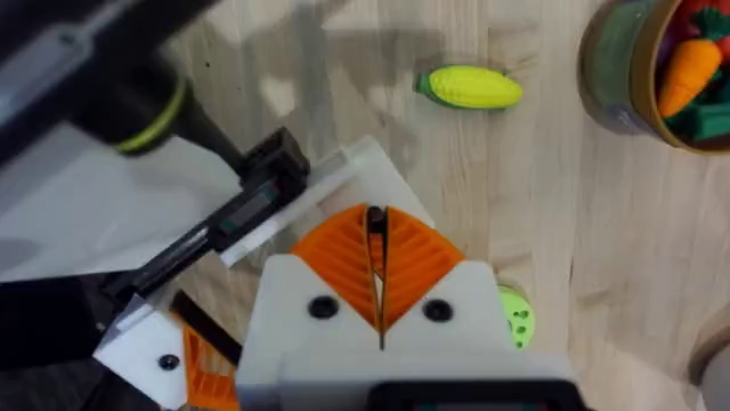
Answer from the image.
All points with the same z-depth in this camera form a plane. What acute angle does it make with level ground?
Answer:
21°
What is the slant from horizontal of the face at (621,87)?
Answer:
85°
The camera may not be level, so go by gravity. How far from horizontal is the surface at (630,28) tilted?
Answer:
85°
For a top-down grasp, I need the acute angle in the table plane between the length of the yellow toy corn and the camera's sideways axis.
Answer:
1°
